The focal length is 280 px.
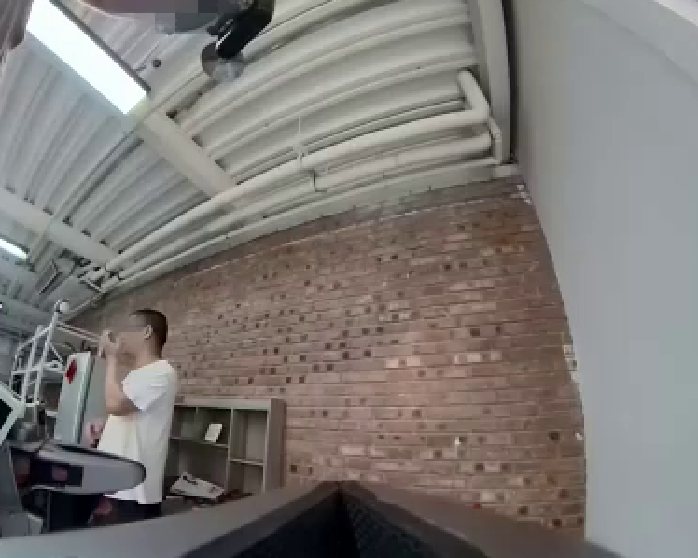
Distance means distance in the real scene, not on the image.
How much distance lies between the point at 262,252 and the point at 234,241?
1.176ft

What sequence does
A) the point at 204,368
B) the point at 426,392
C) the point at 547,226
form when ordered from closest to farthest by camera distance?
the point at 426,392, the point at 547,226, the point at 204,368

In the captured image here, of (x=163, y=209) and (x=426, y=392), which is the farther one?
(x=163, y=209)

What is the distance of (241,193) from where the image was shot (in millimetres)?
1729

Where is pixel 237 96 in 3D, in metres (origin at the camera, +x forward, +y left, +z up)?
(1.571, 0.645, 1.132)

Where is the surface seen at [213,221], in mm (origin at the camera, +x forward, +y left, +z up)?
(2004, 988, 457)

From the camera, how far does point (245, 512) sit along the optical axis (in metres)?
0.066

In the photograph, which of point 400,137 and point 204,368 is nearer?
point 400,137

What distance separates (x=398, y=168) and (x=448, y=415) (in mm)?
1291

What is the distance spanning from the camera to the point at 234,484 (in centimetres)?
116.2

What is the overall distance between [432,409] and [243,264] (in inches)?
65.64

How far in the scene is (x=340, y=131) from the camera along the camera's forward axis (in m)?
1.803

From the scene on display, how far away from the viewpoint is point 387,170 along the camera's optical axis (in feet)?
5.183

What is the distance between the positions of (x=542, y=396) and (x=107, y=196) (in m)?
3.495

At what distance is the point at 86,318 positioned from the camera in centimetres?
328.8

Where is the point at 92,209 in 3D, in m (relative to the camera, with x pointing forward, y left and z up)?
(2.274, 2.518, 0.828)

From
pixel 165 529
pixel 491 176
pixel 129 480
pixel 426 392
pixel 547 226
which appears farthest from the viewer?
pixel 491 176

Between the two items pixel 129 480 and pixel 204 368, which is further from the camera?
pixel 204 368

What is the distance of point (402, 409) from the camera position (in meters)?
1.154

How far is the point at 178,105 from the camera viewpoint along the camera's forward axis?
5.227 feet

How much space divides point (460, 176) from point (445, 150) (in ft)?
1.051

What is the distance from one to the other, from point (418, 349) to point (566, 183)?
944 mm

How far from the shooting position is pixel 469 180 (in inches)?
65.13
